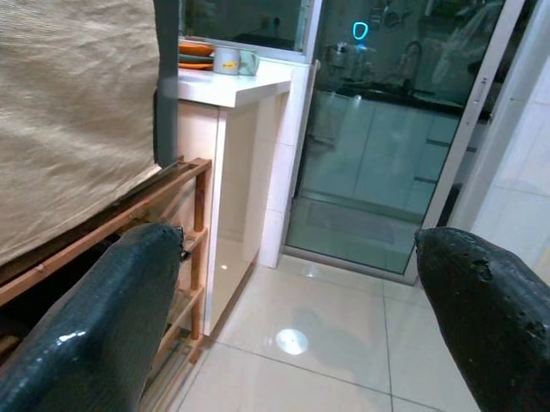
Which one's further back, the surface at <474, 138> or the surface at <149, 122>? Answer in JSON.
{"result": "surface at <474, 138>"}
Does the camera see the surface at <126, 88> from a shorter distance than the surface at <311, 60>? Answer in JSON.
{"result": true}
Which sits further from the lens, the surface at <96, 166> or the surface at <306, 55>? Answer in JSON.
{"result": "surface at <306, 55>"}
